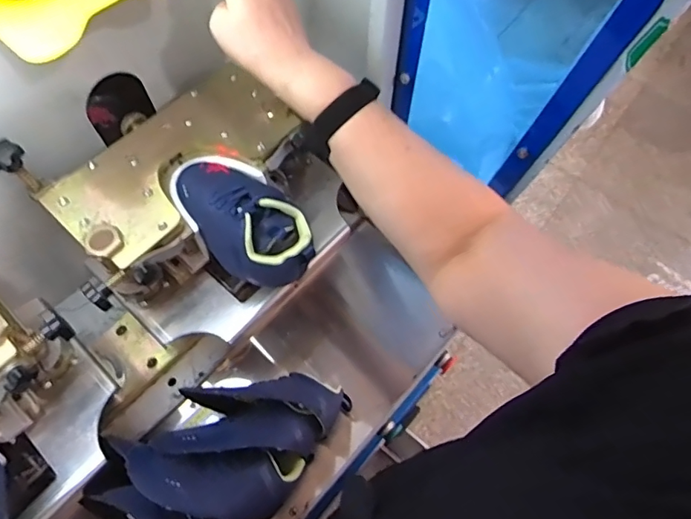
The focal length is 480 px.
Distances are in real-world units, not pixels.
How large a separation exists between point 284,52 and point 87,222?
0.283 meters

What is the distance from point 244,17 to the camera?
0.409 meters

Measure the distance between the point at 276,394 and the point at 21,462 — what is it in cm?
28.3

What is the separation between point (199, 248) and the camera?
0.570 m

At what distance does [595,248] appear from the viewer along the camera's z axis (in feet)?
5.501

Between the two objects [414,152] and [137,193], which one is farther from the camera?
[137,193]

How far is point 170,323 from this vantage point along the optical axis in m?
0.573

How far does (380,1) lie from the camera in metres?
0.451

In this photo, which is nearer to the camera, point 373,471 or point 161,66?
point 161,66

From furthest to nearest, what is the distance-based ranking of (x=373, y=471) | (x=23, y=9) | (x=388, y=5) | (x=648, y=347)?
(x=373, y=471) → (x=388, y=5) → (x=23, y=9) → (x=648, y=347)

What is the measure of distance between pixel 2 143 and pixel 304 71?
1.062 ft

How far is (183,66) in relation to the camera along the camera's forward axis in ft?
2.063

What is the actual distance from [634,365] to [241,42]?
37.4cm

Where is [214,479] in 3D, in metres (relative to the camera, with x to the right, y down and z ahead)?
(-0.142, 0.237, 0.522)

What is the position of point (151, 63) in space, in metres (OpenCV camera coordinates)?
(-0.238, -0.241, 0.595)

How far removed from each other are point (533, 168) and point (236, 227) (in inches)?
12.08

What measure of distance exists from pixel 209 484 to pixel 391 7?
1.704 feet

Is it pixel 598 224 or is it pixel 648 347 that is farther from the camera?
pixel 598 224

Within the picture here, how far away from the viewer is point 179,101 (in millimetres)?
598

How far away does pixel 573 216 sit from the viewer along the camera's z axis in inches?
68.28

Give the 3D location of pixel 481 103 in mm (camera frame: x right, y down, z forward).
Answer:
(199, -228, 709)

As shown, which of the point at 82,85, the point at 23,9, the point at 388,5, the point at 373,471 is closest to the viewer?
the point at 23,9

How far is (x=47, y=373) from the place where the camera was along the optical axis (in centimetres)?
52.1
